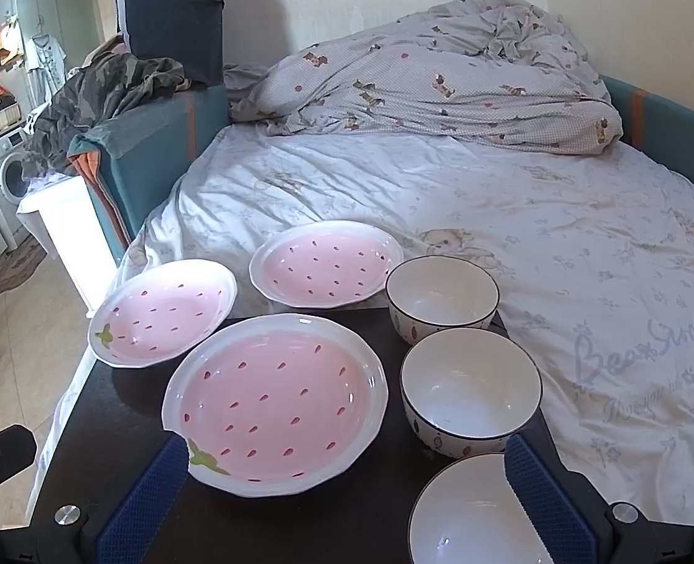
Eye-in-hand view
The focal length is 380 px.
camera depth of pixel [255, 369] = 37.0 centimetres
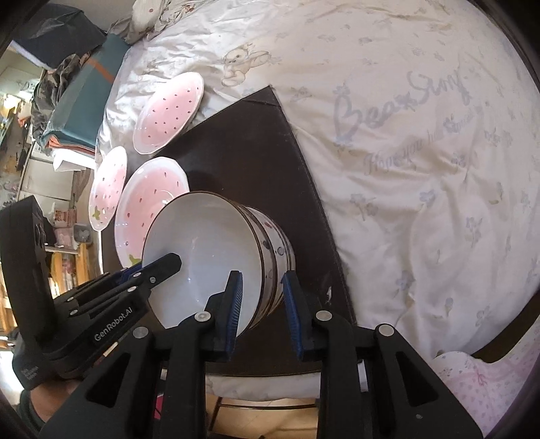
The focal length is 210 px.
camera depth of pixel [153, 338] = 6.4 centimetres
